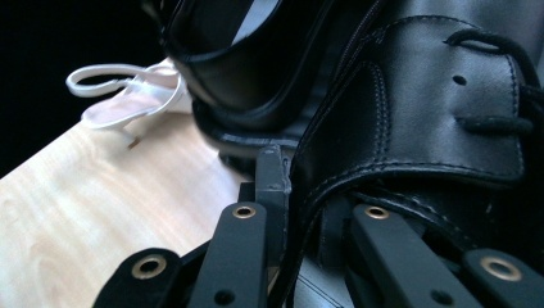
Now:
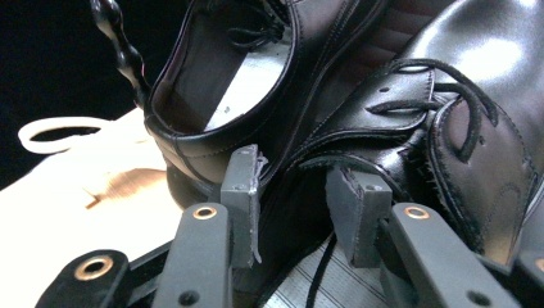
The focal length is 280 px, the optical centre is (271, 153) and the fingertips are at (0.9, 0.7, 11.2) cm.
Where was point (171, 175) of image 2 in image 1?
[195, 110]
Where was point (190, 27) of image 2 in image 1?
out of view
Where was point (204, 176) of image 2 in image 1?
[218, 96]
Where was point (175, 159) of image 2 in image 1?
[193, 84]
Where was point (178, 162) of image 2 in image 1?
[196, 86]
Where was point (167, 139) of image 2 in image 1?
[183, 62]
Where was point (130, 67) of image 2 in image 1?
[150, 2]
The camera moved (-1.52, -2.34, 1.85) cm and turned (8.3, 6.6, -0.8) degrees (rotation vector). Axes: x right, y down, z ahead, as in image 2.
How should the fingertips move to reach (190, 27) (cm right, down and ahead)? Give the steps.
In image 1: out of view, so can't triangulate
Depth by eye ≈ 17.7 cm
Right of the camera = (x - centre x) · depth / focal length = (190 - 271) · 17.7 / 280 = -5.1 cm
Down from the camera = (y - centre y) · depth / focal length = (27 - 153) · 17.7 / 280 = -8.0 cm
Offset = (right, down, depth) - fingertips = (-5.1, -8.0, 17.7) - (0.9, 0.7, 11.2) = (-6.0, -8.7, 6.5) cm
If I closed now, would that point be between the fingertips? no
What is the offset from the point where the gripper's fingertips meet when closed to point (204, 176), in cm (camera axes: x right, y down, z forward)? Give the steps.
In image 1: (218, 96)
Lens distortion: small
With the camera's turn undone = (218, 96) rotated by (-8.3, -6.6, 0.8) degrees = (186, 135)
Parallax in y = 135 - 176 = -41 px
Pixels from centre = 135 - 153 = -18 px
Depth = (focal length · move down - pixels from centre · move ahead) / parallax = (280 · (-2.34) - (-18) · 1.85) / (-41) = (-655.2 - (-33.3)) / (-41) = -621.9 / (-41) = 15.2 cm
Right of the camera = (x - centre x) · depth / focal length = (204 - 271) · 15.2 / 280 = -3.6 cm
Down from the camera = (y - centre y) · depth / focal length = (176 - 153) · 15.2 / 280 = 1.2 cm
Offset = (right, down, depth) - fingertips = (-3.6, 1.2, 15.2) - (0.9, 0.7, 11.2) = (-4.5, 0.5, 4.0) cm
If I closed now, would that point be between the fingertips? no
